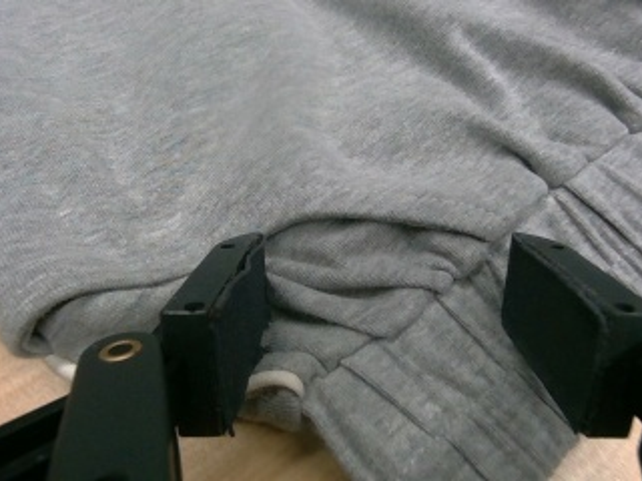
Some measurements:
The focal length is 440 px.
Q1. what is distance of pixel (23, 213) to the camera
Use centimeters. A rough figure will do. Tell me briefly.
A1. Estimated at 11 centimetres.

Q2. What's the camera depth reading for pixel (215, 419) (centimeters)? A rough figure will do. Tell me briefly.
A2. Maybe 7 centimetres.

Q3. How far into the scene is pixel (181, 327), counting from the camera (centimeters)? A rough figure will do. Tell me briefly.
A3. Somewhere near 7 centimetres.

